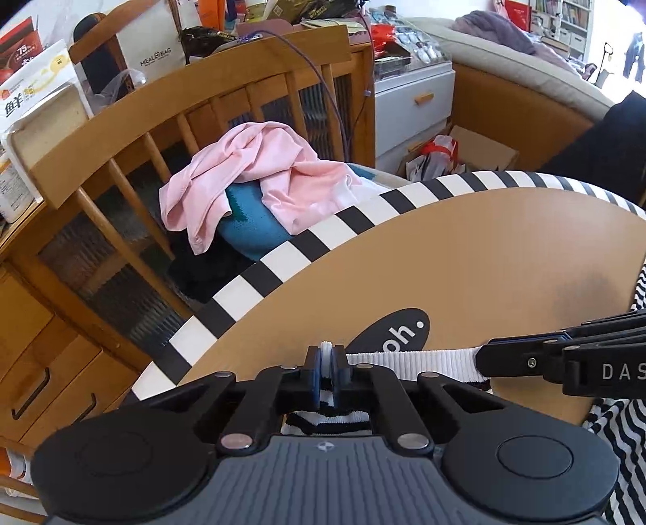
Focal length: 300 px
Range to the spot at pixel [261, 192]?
14.2 inches.
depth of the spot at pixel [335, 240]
9.1 inches.
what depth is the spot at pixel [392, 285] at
7.9 inches.
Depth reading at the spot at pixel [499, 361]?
5.5 inches.
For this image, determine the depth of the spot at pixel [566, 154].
28.0 inches.
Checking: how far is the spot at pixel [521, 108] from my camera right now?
31.4 inches.
